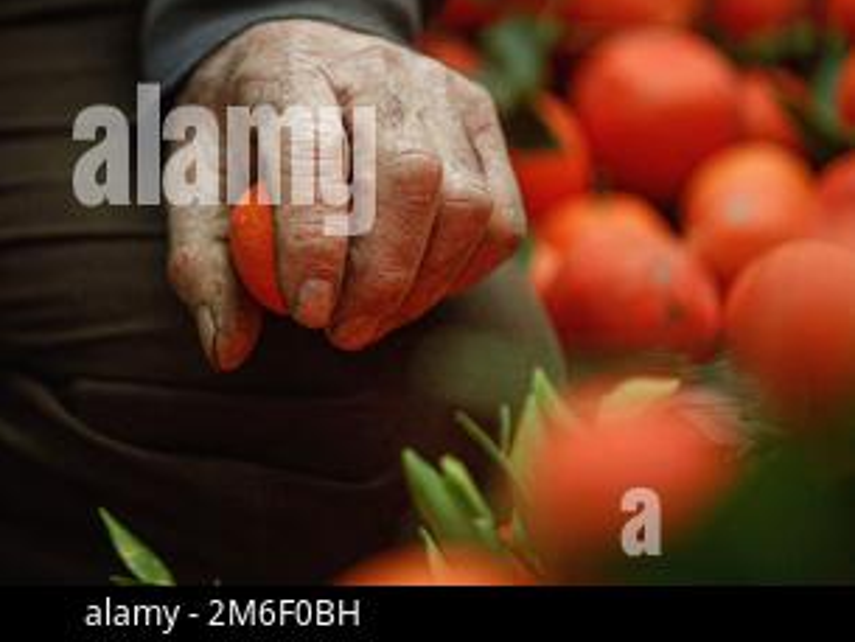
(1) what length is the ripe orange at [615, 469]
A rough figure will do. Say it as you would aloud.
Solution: seventy-two millimetres
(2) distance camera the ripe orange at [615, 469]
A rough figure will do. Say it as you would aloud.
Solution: one thousand thirty-three millimetres
